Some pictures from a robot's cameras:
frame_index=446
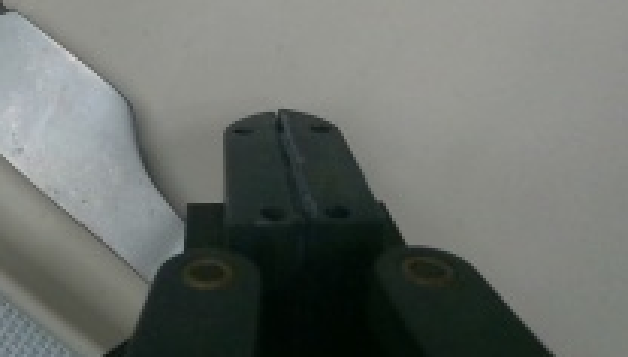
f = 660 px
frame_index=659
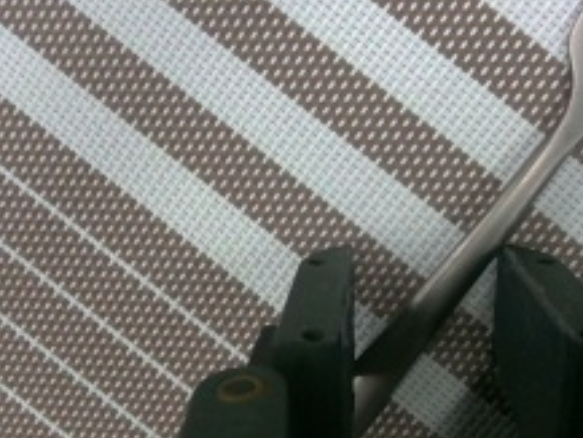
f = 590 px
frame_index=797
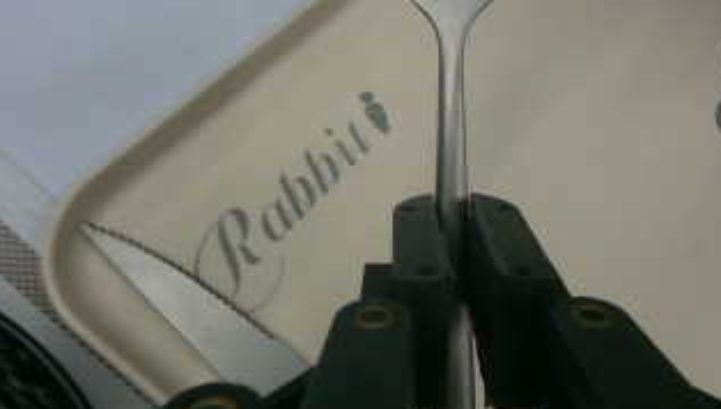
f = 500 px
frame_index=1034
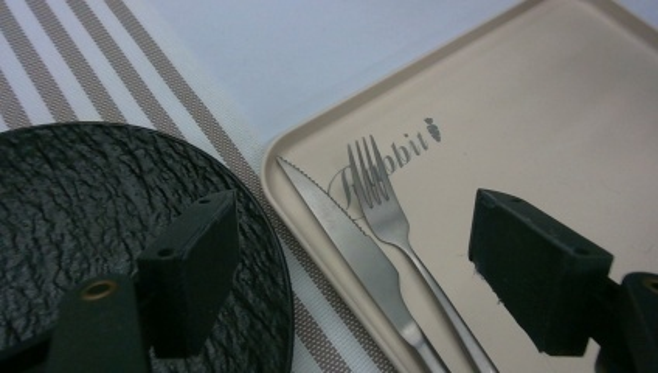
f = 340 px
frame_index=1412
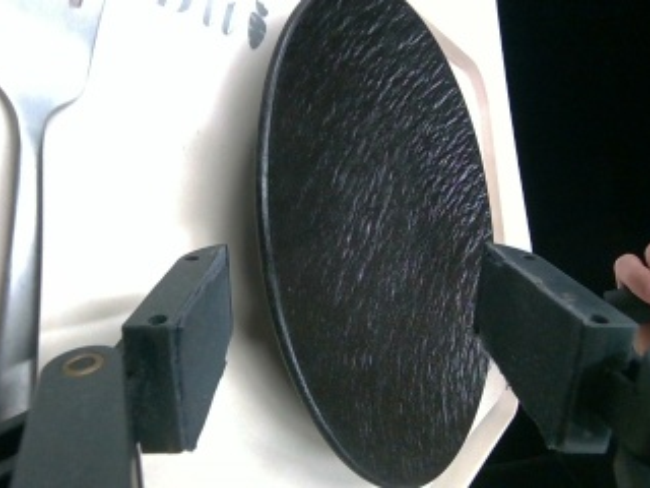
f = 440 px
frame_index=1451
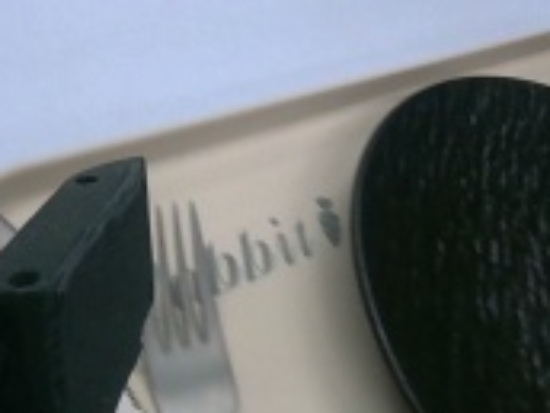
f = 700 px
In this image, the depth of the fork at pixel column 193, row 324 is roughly 0.212 meters.
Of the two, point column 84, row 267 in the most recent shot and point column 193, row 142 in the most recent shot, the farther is point column 193, row 142 in the most recent shot.
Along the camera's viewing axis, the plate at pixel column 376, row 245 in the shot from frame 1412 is 0.190 meters out.
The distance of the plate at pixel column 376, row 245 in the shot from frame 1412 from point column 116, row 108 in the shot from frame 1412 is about 0.114 meters.
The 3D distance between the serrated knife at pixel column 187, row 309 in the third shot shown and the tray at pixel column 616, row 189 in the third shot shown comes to 0.183 meters.
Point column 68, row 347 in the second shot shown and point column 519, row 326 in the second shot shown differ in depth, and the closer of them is point column 519, row 326 in the second shot shown.
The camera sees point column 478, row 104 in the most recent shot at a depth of 0.287 meters.
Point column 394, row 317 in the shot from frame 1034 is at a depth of 0.176 meters.
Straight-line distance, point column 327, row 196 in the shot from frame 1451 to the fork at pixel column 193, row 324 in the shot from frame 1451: 0.075 meters.
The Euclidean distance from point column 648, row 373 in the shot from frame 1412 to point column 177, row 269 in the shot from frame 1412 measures 0.078 meters.
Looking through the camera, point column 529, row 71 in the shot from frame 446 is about 0.122 meters away.
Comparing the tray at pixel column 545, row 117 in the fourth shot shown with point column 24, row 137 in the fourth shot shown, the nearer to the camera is point column 24, row 137 in the fourth shot shown.
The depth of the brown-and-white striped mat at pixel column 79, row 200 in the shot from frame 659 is 0.123 meters.
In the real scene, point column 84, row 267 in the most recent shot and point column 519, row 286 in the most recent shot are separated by 0.208 meters, point to point.
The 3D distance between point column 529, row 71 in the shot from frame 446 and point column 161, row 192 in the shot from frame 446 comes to 0.069 meters.
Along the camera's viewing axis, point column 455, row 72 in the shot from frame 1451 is 0.328 meters out.
